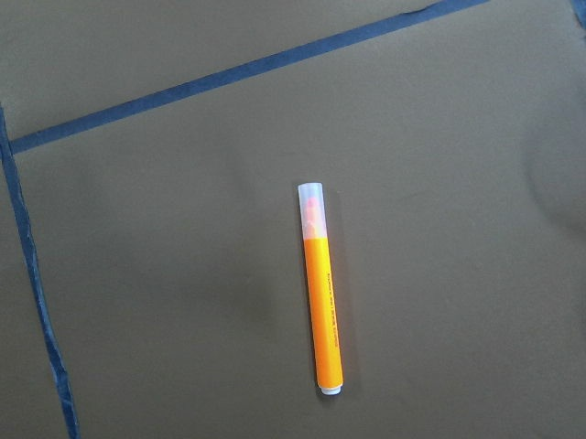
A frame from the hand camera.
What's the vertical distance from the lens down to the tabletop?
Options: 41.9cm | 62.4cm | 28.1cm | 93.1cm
28.1cm
